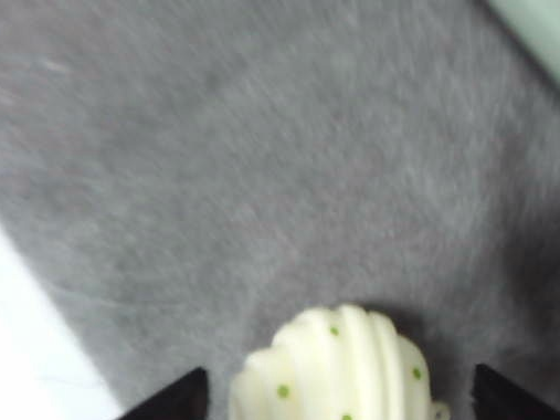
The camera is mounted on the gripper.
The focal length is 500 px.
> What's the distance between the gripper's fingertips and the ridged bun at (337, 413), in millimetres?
10 millimeters
